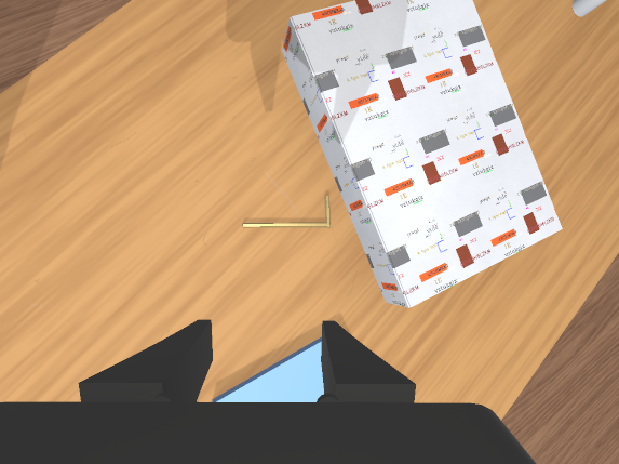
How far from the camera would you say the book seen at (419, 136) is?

Relative to the camera, the book seen at (419, 136) sits at a depth of 217 mm.

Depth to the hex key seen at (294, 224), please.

The distance from the camera to the hex key seen at (294, 224) comes out to 223 mm.

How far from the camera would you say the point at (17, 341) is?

From the viewpoint of this photo, the point at (17, 341) is 184 mm away.

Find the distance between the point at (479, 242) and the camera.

The point at (479, 242) sits 220 mm from the camera.

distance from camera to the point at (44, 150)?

The distance between the lens and the point at (44, 150) is 196 mm.

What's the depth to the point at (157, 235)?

The z-distance from the camera to the point at (157, 235) is 206 mm.

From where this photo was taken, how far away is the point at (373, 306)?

From where the picture was taken, the point at (373, 306) is about 234 mm away.

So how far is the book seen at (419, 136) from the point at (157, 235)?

A string stretched from the book seen at (419, 136) to the point at (157, 235) would measure 176 mm.

